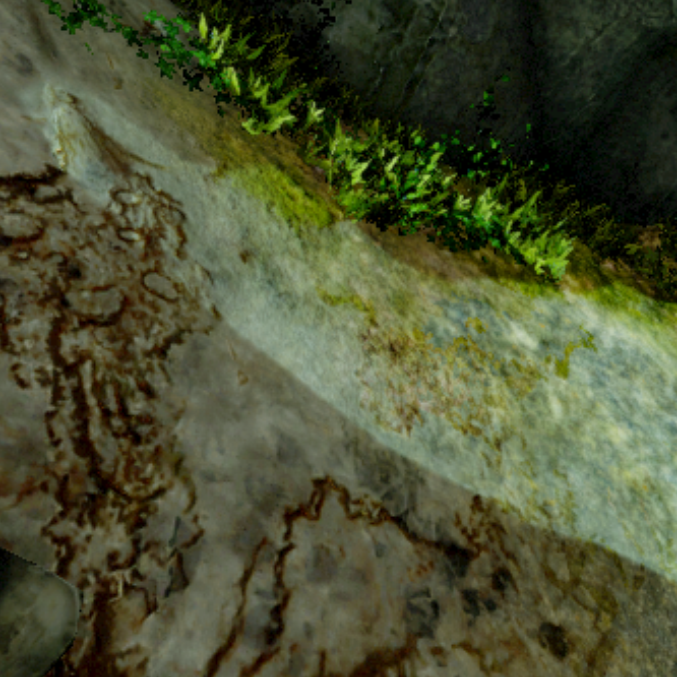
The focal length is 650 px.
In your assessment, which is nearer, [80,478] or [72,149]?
[80,478]

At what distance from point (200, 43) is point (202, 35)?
0.35m

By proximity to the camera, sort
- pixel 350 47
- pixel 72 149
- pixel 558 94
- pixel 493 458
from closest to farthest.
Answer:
pixel 72 149 → pixel 493 458 → pixel 350 47 → pixel 558 94

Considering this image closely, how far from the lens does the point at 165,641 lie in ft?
10.6

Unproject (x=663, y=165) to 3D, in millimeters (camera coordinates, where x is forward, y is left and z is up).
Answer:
(7395, -4061, 2129)

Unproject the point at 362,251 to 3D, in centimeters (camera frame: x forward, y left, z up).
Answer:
(512, -21, 71)

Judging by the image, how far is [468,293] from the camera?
5.50 meters

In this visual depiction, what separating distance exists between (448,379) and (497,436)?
52cm

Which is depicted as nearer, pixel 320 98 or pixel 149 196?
pixel 149 196

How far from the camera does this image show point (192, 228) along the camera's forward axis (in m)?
4.27

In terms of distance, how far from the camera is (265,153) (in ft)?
16.8

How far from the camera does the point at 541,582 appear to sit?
4.20 m

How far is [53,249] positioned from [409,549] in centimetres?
257

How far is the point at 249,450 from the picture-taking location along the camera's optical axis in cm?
379

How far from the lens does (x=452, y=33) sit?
21.0 feet

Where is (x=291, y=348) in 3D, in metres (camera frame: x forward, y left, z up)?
(4.25, 0.27, -0.03)

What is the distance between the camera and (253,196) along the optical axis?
15.6 feet

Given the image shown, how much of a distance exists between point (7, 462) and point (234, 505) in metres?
1.04

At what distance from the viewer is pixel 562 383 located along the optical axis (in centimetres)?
536

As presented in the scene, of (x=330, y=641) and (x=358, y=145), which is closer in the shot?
(x=330, y=641)

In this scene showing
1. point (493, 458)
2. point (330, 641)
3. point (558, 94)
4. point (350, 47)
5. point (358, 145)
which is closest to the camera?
point (330, 641)

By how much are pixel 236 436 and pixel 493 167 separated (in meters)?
4.31

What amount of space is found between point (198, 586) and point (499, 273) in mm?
3722
